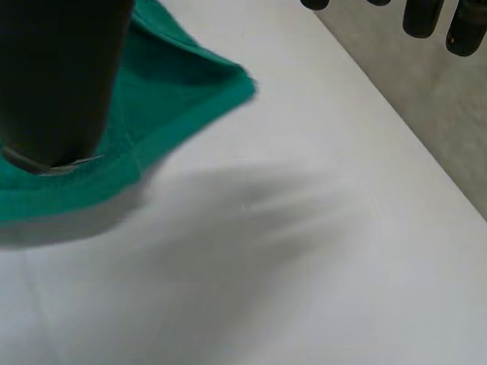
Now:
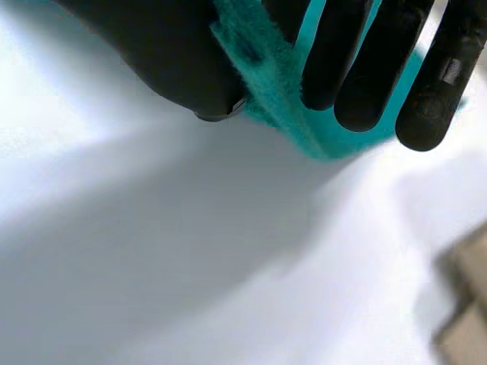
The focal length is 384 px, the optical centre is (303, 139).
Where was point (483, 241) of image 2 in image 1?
out of view
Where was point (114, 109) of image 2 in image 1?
out of view
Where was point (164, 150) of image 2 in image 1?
out of view
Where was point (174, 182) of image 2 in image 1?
out of view
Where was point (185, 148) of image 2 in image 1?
out of view
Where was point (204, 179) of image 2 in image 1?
out of view
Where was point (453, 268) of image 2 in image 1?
out of view
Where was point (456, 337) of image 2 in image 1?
out of view
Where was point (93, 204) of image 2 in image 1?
out of view
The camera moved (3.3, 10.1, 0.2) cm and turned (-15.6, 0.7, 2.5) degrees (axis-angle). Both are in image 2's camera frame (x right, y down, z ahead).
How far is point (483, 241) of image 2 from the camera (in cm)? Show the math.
Same point in image 1: out of view, so can't triangulate
Depth by eye ≈ 21.6 cm
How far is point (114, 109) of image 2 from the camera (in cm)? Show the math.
Same point in image 1: out of view, so can't triangulate
Depth by eye ≈ 17.6 cm
